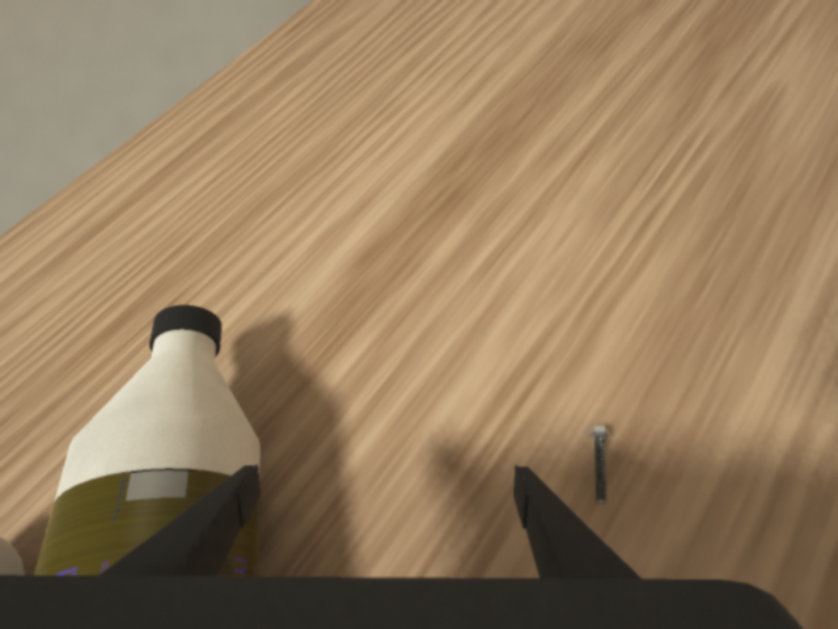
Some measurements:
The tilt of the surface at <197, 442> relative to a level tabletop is 52°.
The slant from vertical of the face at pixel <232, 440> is 16°.
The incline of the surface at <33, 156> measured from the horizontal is 90°.
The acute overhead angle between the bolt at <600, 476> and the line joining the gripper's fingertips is 80°.
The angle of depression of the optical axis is 52°.
